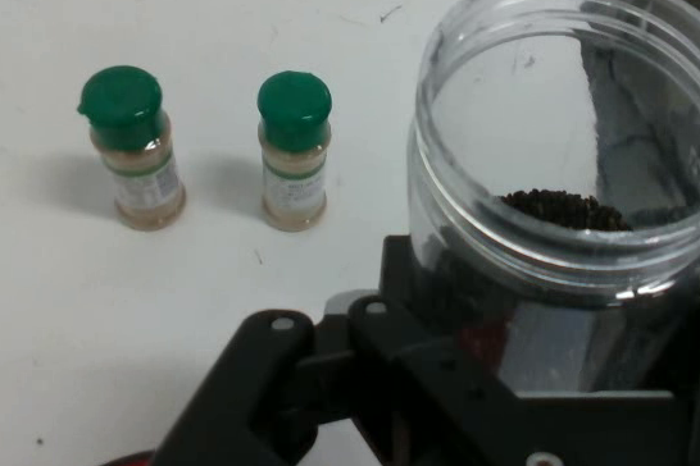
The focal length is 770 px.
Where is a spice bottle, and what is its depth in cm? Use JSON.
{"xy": [121, 103], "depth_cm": 36.3}
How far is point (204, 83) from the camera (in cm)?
50.2
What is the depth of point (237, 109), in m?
0.494
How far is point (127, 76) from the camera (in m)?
0.372
